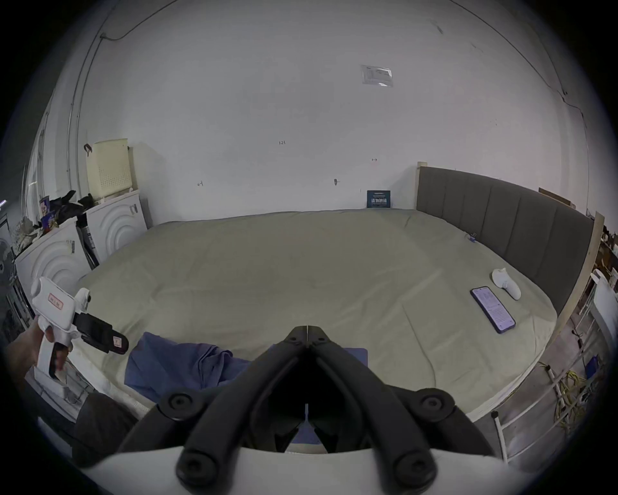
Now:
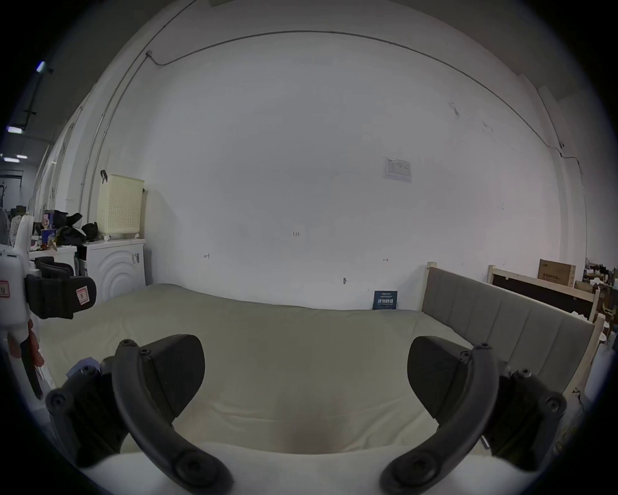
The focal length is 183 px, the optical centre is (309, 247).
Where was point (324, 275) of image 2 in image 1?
[315, 178]
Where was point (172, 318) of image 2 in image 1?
[174, 242]
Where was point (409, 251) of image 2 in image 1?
[397, 151]
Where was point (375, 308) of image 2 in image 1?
[369, 207]
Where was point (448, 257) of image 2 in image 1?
[439, 160]
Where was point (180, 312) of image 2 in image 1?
[181, 237]
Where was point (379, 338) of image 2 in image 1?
[372, 226]
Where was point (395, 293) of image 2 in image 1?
[388, 192]
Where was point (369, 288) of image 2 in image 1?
[361, 188]
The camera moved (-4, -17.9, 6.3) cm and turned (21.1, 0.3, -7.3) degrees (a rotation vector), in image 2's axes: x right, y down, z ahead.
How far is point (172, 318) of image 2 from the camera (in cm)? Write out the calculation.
Same point in image 1: (174, 242)
Lens distortion: too large to triangulate
Depth ≈ 70.8 cm
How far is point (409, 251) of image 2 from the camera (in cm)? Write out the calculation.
Same point in image 1: (397, 151)
Lens distortion: too large to triangulate
Depth ≈ 113.4 cm
